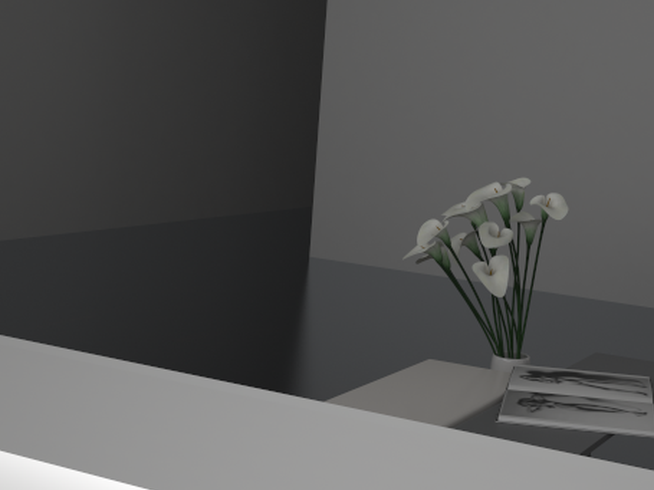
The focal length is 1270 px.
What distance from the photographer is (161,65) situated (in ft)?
26.5

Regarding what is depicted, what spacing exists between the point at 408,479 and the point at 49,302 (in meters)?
5.25

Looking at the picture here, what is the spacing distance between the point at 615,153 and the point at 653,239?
0.46 meters

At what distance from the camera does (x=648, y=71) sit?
238 inches

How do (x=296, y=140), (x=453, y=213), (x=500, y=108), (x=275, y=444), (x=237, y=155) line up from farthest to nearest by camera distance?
(x=296, y=140)
(x=237, y=155)
(x=500, y=108)
(x=453, y=213)
(x=275, y=444)

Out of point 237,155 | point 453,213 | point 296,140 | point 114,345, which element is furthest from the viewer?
point 296,140

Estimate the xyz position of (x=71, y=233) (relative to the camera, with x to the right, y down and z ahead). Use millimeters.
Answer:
(-1472, -81, 7613)

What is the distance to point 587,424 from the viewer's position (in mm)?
2788

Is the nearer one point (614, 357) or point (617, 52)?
point (614, 357)

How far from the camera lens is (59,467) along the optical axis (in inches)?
17.1

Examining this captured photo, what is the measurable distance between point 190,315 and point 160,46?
10.1 feet

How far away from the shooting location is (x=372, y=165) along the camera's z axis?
694 cm

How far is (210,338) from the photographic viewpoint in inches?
197

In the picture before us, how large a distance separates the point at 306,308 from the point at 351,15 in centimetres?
199

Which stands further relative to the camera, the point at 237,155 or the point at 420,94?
the point at 237,155

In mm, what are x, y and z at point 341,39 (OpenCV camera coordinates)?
(76, -1138, 6985)

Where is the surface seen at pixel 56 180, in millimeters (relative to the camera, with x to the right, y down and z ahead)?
(-1533, -382, 7472)

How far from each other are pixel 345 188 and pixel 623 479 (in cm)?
662

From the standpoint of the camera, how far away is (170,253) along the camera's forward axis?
278 inches

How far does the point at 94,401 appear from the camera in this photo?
511 mm

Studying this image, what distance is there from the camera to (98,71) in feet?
25.0

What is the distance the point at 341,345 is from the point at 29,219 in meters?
2.96
